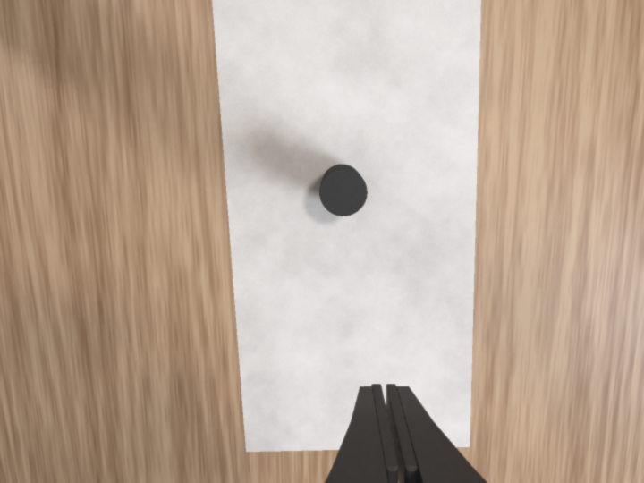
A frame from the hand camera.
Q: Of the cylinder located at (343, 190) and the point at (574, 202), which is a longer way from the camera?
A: The point at (574, 202) is the farther one.
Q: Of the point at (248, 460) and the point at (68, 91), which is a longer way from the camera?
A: The point at (248, 460) is the farther one.
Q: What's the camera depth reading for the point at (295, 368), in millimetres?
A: The point at (295, 368) sits about 481 mm away.
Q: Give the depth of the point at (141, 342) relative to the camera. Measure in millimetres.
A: Close to 479 mm.
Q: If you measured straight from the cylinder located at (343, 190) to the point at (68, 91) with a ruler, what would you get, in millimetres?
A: That's roughly 257 mm.
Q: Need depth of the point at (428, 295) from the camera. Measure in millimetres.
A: Roughly 464 mm from the viewpoint.
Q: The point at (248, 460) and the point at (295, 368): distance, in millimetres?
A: It's about 111 mm.
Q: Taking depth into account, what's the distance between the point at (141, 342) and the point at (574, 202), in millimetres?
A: I get 417 mm.
